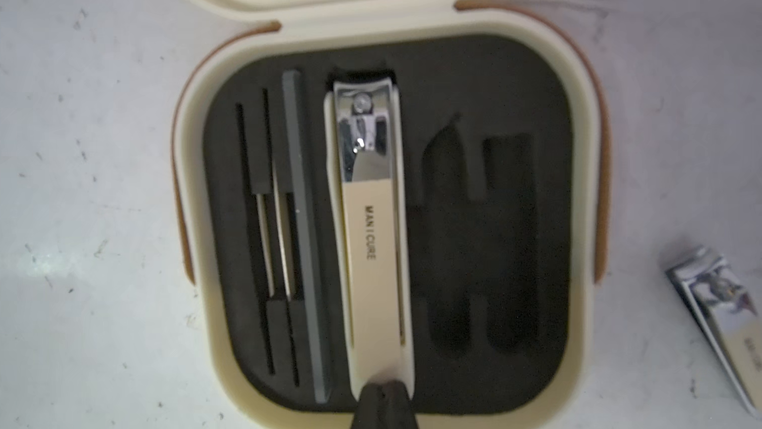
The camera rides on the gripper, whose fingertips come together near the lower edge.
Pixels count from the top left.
- Relative to the gripper's current aim, how far over and up or down is the loose clipper?
(1) right: 9.8 cm, up: 1.7 cm (2) left: 9.8 cm, up: 1.7 cm
- 1
- How far forward, along the gripper's axis, is the cream case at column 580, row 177 from the tips of the jaws? [cm]
- 1.5 cm
- Is my end effector aligned on the cream case inside 5 cm?
(1) Yes (2) No
- 2
- Robot, how far forward along the tool axis is the loose clipper from your fingertips? [cm]
- 0.8 cm
